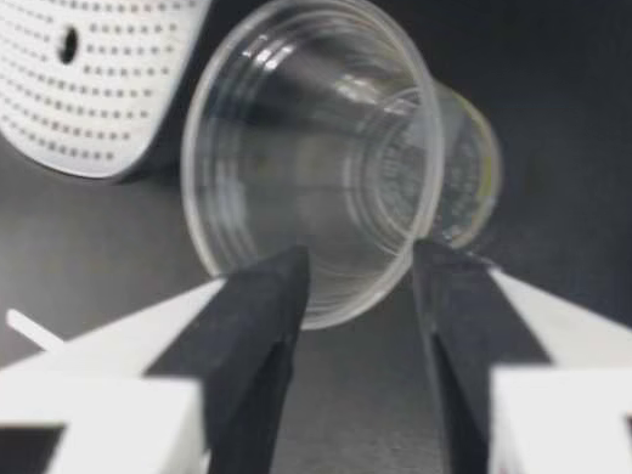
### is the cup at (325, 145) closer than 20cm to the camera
no

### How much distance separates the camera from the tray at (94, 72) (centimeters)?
about 34.8cm

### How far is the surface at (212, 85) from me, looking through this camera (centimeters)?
about 23.9cm

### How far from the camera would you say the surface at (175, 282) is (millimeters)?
about 358mm

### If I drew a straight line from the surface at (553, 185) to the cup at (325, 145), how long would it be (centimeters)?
about 7.9cm

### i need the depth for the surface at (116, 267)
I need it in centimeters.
about 38.8cm

